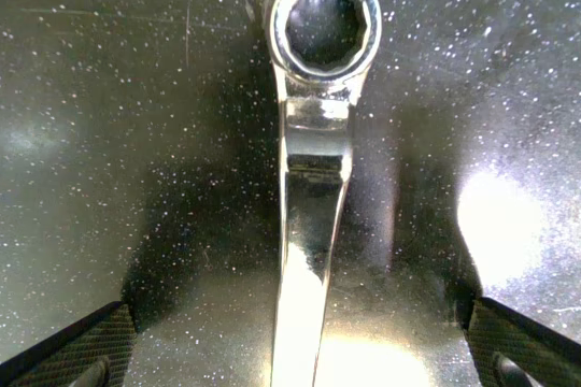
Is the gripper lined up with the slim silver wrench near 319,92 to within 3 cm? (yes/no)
No.
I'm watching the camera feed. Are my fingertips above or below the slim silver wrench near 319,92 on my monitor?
Below.
